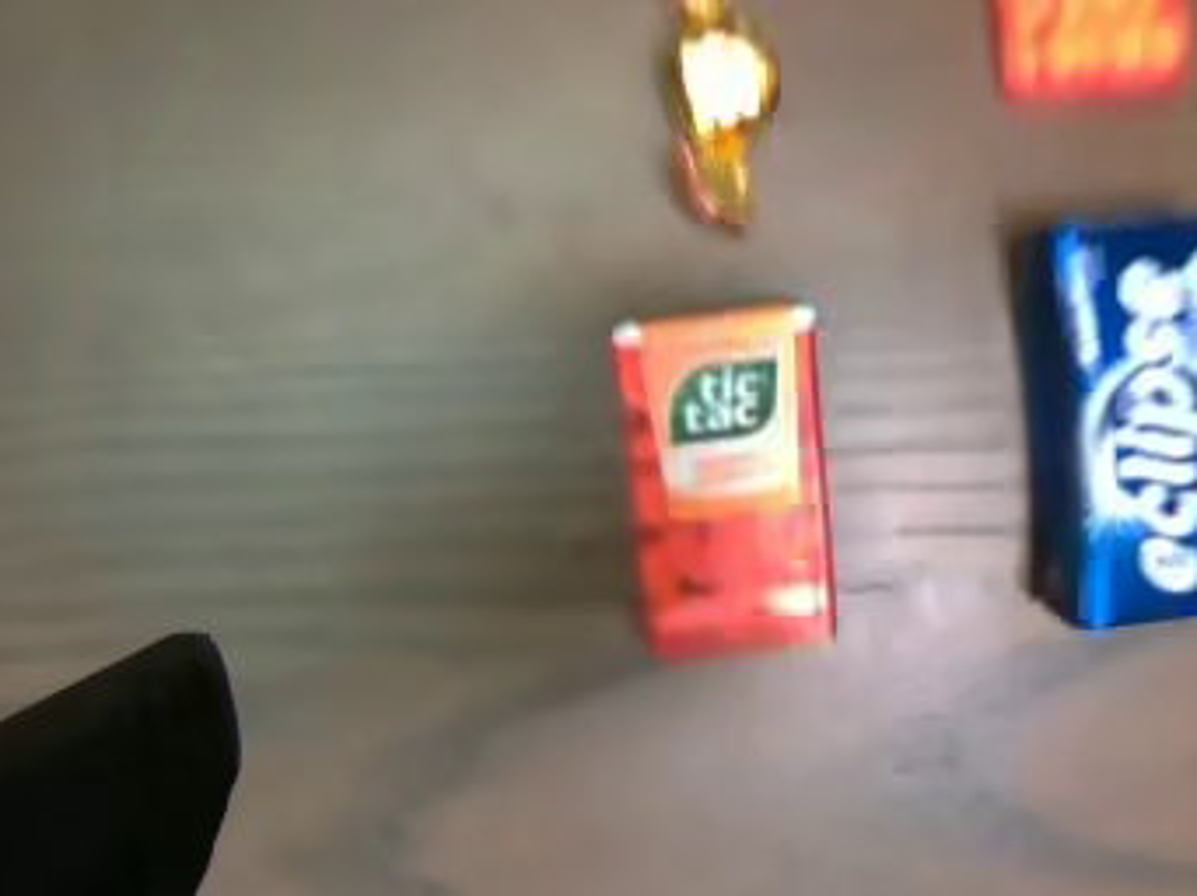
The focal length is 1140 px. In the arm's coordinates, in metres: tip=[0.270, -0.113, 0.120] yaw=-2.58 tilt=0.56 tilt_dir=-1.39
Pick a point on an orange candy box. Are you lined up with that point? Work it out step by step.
Orange candy box: at (722, 477)
Spot straight below the gripper: (655, 520)
Offset right in the picture ≈ 0.013 m
Offset up in the picture ≈ 0.009 m
Picture right, in the arm's axes = (cos(yaw), sin(yaw)) = (cos(-2.58), sin(-2.58)) = (-0.846, -0.533)
Picture up, in the arm's axes = (-sin(yaw), cos(yaw)) = (0.533, -0.846)
Move = offset right × picture right + offset up × picture up = 0.013 × (-0.846, -0.533) + 0.009 × (0.533, -0.846) = (-0.006, -0.015) m
New position = tip + move = (0.270, -0.113) + (-0.006, -0.015) = (0.264, -0.128) m
Length of the move = √((-0.006)² + (-0.015)²) = 0.016 m
Lined up (within 0.02 m)? 0.016 < 0.02, so yes
